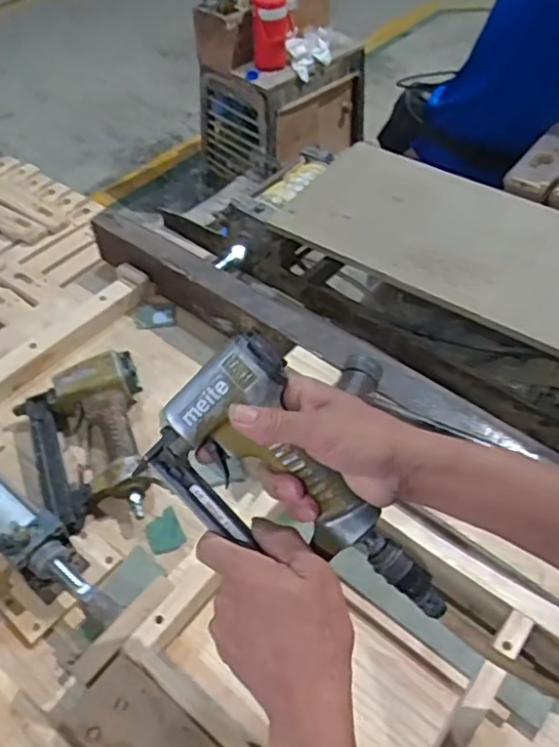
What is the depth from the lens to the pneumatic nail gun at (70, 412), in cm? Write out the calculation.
Edge pixels: (87, 360), (139, 520)
Real span parallel to the image plane ≈ 20.8 cm
Span in the image = √((139 − 87)² + (520 − 360)²) = 168 px
Focal length ≈ 620 px
Depth = focal length × real span ÷ span in the image = 620 × 20.8 ÷ 168 = 76.8 cm
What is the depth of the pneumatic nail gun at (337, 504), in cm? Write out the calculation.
Edge pixels: (196, 373), (441, 618)
Real span parallel to the image plane ≈ 26.0 cm
Span in the image = √((441 − 196)² + (618 − 373)²) = 346 px
Depth = focal length × real span ÷ span in the image = 620 × 26.0 ÷ 346 = 46.6 cm
